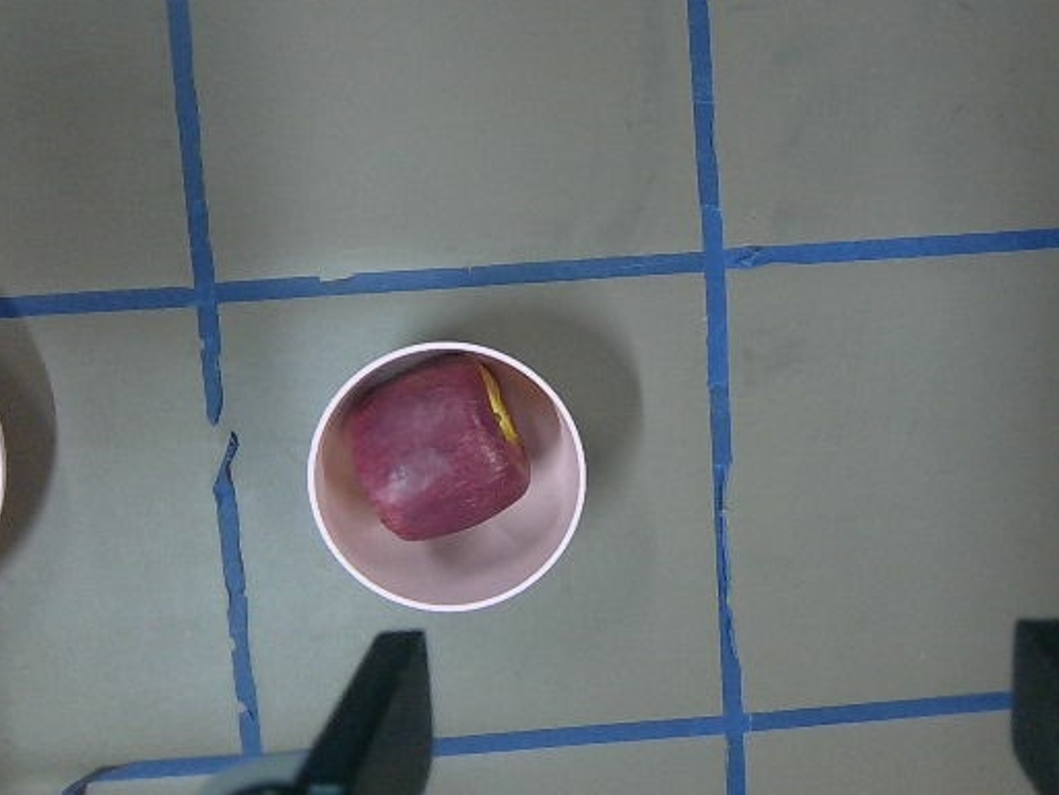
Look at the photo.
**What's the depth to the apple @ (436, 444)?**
I'd say 40.6 centimeters.

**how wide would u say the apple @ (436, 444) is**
Close to 7.0 centimeters.

